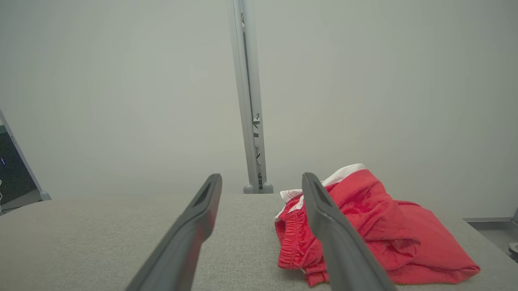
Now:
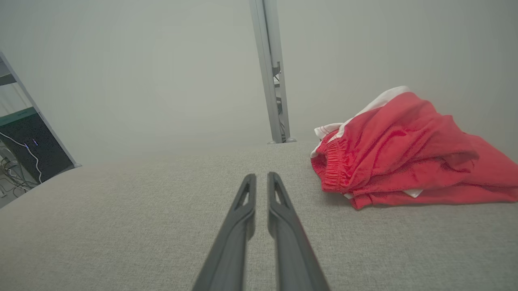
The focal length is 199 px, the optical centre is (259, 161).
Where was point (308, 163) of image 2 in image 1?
[272, 225]
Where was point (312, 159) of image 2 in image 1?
[276, 223]
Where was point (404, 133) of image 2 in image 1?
[356, 211]
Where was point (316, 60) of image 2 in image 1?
[292, 114]
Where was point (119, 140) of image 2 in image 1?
[91, 171]
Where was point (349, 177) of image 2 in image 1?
[302, 255]
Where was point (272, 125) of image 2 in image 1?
[250, 169]
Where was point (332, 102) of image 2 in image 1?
[306, 153]
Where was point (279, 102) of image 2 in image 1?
[257, 150]
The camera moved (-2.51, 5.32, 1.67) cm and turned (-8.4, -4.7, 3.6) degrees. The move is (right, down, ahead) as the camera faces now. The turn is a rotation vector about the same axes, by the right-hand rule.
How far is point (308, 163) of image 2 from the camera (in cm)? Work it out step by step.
Same point in image 1: (272, 225)
Lens distortion: small
With the camera's turn undone = (272, 225) rotated by (8.4, 4.7, -3.6) degrees = (291, 193)
Disparity in y = 193 − 163 = 30 px
Pixels from centre = 193 − 161 = 32 px
Depth = (focal length × move down − pixels from centre × move ahead) / disparity = (199 × 5.32 − 32 × 1.67) / 30 = (1058.68 − 53.44) / 30 = 1005.24 / 30 = 33.5 cm
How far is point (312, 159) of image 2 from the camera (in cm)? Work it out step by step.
Same point in image 1: (276, 223)
Lens distortion: small
With the camera's turn undone = (276, 223) rotated by (8.4, 4.7, -3.6) degrees = (295, 191)
Disparity in y = 191 − 159 = 32 px
Pixels from centre = 191 − 161 = 30 px
Depth = (focal length × move down − pixels from centre × move ahead) / disparity = (199 × 5.32 − 30 × 1.67) / 32 = (1058.68 − 50.1) / 32 = 1008.58 / 32 = 31.5 cm
